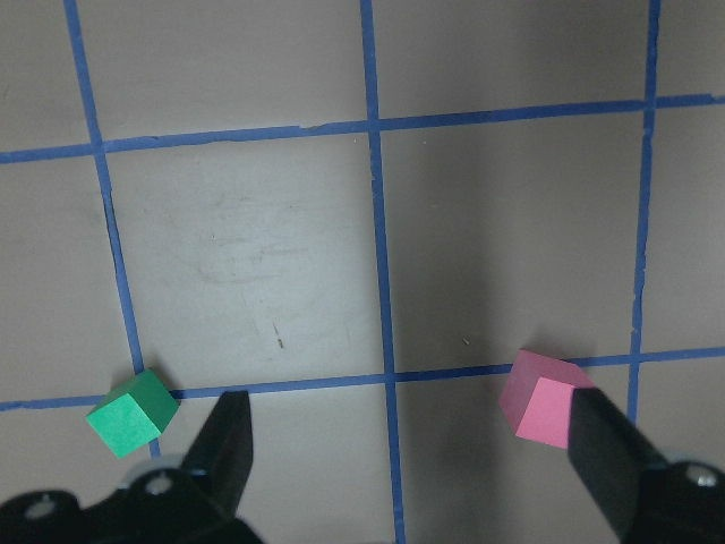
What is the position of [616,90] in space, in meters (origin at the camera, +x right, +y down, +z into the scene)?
(0.208, -0.153, 0.450)

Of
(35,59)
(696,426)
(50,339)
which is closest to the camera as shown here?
(35,59)

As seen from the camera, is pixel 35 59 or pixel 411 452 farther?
pixel 411 452

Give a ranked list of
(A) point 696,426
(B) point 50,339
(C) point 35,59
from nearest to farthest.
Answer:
1. (C) point 35,59
2. (B) point 50,339
3. (A) point 696,426

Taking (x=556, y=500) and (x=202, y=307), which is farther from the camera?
(x=556, y=500)

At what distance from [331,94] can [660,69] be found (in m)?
0.28

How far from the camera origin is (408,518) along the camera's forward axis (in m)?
0.55

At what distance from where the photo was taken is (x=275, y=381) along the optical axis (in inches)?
20.16

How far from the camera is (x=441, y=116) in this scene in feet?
1.49

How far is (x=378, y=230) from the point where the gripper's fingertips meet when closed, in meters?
0.33

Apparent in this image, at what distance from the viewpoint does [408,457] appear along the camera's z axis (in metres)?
0.54

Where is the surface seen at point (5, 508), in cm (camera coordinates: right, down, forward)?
(-6.6, 4.3, 9.5)

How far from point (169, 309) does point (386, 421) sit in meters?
0.23

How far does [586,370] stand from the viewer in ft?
1.68

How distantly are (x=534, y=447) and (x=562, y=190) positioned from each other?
257mm

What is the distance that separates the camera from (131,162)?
458 millimetres

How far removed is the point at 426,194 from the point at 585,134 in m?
0.15

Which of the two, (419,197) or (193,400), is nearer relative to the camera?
(419,197)

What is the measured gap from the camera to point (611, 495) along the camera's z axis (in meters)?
0.12

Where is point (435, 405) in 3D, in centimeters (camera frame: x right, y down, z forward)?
(6.3, 13.2, 52.1)

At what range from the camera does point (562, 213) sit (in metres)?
0.47

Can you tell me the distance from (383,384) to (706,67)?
1.307 ft

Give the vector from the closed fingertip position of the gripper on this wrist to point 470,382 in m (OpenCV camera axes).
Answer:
(0.085, 0.070, 0.357)

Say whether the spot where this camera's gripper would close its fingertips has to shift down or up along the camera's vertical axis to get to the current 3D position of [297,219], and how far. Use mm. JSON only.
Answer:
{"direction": "up", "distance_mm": 84}

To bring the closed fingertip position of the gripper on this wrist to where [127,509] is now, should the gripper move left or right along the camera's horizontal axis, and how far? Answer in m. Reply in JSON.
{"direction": "left", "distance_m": 0.054}

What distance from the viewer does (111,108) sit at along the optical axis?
44.7cm

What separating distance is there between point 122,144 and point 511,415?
0.42 metres
